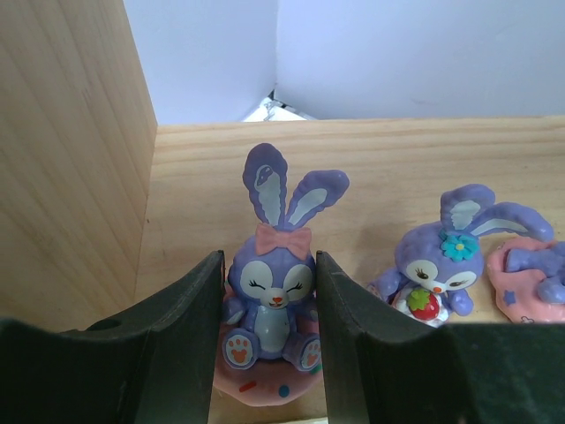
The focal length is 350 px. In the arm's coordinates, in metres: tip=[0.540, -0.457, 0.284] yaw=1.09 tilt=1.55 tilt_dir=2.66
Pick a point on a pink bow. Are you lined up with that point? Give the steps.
Pink bow: pixel (283, 241)
Going straight down, the gripper lands at: (270, 259)
Gap right in the image ≈ 0.005 m
Gap up in the image ≈ -0.005 m, ignoring height (the point only appears above the landing spot because of the viewpoint)
Image right, in the arm's axes = (cos(yaw), sin(yaw)) = (cos(1.09), sin(1.09)) = (0.462, 0.887)
Image up, in the arm's axes = (-sin(yaw), cos(yaw)) = (-0.887, 0.462)
Move = gap right * image right + gap up * image up = 0.005 * (0.462, 0.887) + (-0.005) * (-0.887, 0.462) = (0.007, 0.002) m
Target = tip + move = (0.540, -0.457) + (0.007, 0.002) = (0.547, -0.455) m
Distance to move = sqrt(0.007^2 + 0.002^2) = 0.007 m
Lined up (within 0.02 m)? 0.007 < 0.02, so yes
